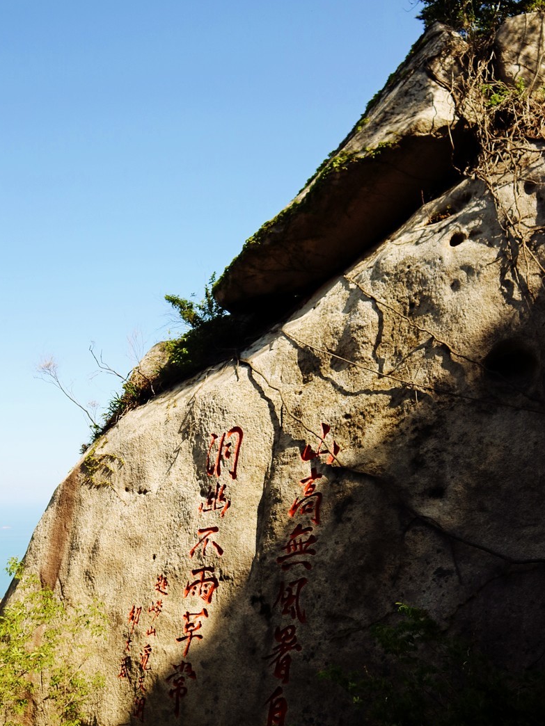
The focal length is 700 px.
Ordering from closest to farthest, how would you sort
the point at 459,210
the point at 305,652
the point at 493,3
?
1. the point at 305,652
2. the point at 459,210
3. the point at 493,3

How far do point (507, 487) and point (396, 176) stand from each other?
129 inches

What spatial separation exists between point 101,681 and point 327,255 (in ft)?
15.1

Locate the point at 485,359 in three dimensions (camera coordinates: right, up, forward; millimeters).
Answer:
(1595, 22, 5352)

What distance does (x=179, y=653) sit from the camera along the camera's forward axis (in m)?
5.62

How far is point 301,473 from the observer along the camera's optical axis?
5.69 metres

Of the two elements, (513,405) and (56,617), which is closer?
(513,405)

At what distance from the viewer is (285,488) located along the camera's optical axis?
18.7ft

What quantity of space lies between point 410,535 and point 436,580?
37 cm

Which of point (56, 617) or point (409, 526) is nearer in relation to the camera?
point (409, 526)

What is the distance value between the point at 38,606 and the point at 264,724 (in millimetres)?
2578

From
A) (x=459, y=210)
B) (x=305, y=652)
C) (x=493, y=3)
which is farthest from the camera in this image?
(x=493, y=3)

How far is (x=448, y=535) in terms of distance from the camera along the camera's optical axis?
4.92 meters

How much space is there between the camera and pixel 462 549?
485 centimetres

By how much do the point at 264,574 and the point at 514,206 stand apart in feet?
11.6

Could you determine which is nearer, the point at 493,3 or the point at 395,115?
the point at 395,115

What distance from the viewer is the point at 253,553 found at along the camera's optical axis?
5.65 metres

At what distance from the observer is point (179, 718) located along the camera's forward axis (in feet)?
17.6

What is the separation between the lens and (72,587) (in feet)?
22.0

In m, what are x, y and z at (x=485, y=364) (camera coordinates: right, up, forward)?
(1.59, -0.02, 5.35)

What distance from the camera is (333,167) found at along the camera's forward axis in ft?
22.6

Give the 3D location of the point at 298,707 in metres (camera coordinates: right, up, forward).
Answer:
(0.19, -2.45, 4.83)

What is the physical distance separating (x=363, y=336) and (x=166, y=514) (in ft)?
8.04
